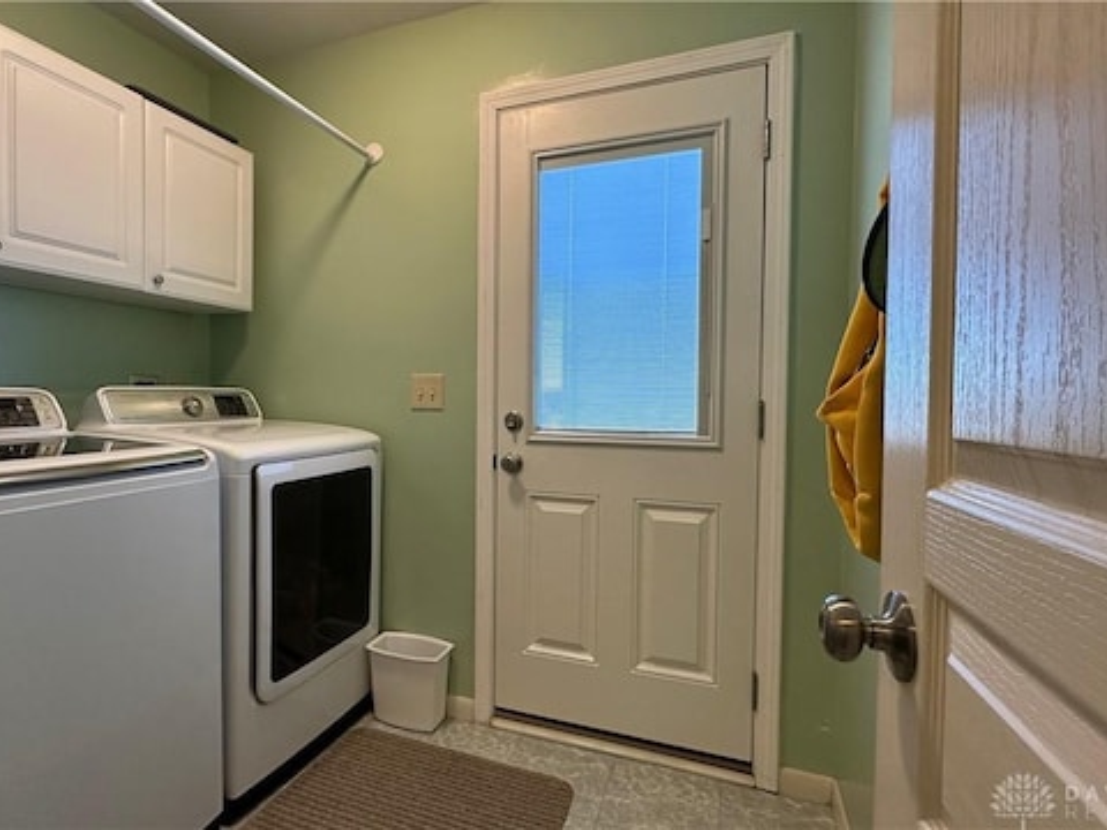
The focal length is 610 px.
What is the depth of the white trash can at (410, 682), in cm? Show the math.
Endpoints: (410, 632), (410, 731)
Real size ≈ 32.7 cm
Apparent size = 731 - 632 = 99 px
Depth = focal length · real size / apparent size = 610 · 32.7 / 99 = 201.5 cm
